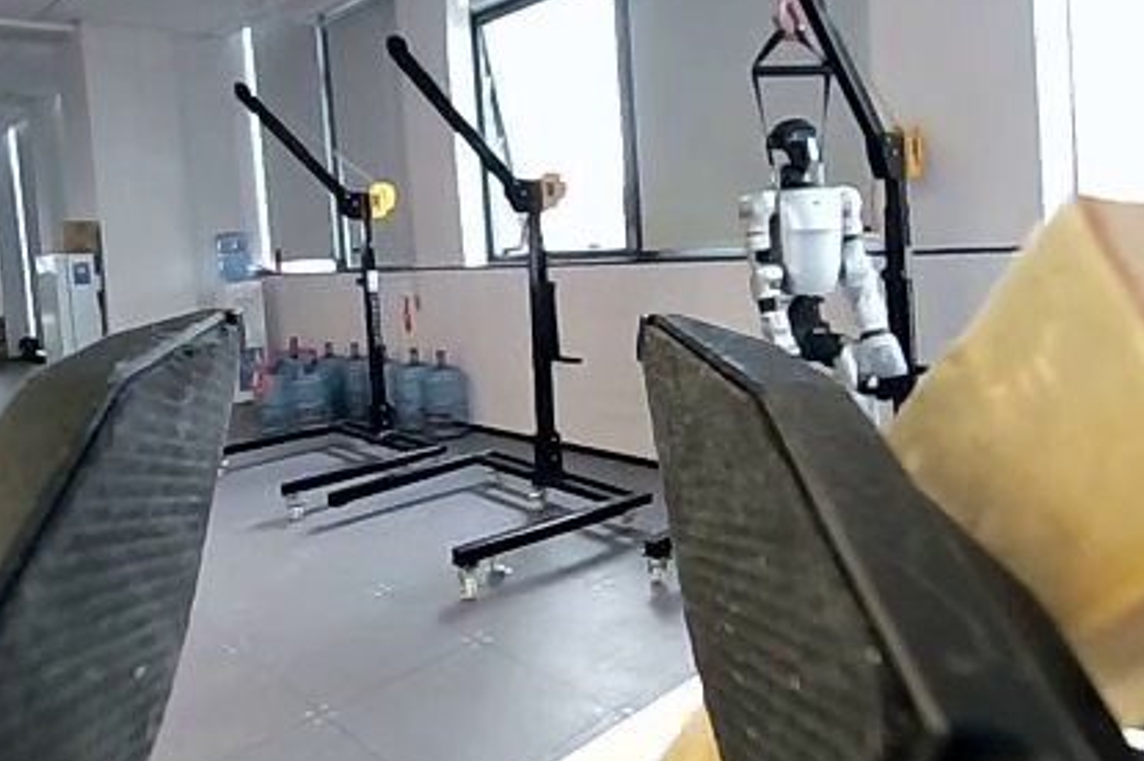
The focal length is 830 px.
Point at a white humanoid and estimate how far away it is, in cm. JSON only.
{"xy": [800, 224], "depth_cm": 192.9}
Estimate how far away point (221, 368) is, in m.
0.095
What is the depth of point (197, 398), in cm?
8.7
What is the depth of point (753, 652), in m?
0.072
